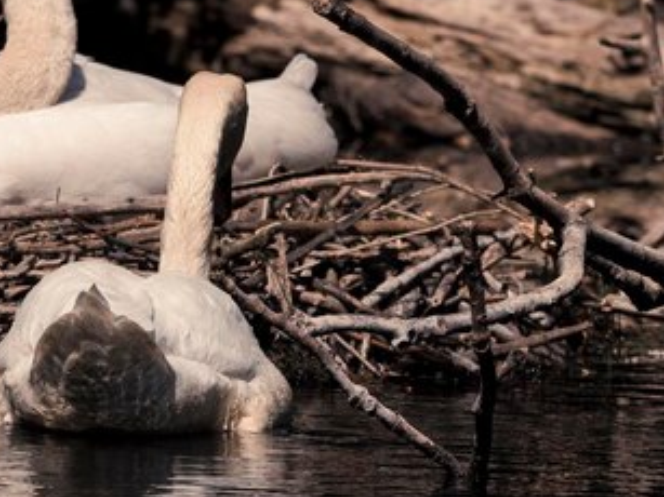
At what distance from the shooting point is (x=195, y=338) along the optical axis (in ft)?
51.5

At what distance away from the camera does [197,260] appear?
58.1ft

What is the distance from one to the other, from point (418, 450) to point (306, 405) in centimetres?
346

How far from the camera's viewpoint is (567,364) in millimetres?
21666

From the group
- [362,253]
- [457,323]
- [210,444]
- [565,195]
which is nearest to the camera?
[457,323]

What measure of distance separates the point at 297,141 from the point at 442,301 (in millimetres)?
3957

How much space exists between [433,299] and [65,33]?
4.88 meters

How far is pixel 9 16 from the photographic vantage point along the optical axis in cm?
2474

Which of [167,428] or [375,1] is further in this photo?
[375,1]

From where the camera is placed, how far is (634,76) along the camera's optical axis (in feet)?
110

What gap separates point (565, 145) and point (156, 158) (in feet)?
39.0

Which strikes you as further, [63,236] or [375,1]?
[375,1]

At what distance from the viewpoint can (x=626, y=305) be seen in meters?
20.9

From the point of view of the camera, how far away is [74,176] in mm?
22187

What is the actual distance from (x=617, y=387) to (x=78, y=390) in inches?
198

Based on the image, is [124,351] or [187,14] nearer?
[124,351]

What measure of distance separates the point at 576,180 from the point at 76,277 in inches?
718

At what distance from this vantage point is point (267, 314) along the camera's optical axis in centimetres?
1493

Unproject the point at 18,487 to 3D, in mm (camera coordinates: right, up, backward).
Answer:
(-768, -586, -13741)

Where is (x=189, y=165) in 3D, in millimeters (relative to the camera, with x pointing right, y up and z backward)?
(-458, 267, -17996)

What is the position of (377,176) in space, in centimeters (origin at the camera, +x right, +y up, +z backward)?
(17, 27, -2112)

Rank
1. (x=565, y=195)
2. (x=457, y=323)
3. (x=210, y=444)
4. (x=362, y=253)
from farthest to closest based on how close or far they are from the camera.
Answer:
(x=565, y=195)
(x=362, y=253)
(x=210, y=444)
(x=457, y=323)

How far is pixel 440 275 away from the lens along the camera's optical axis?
68.5 feet
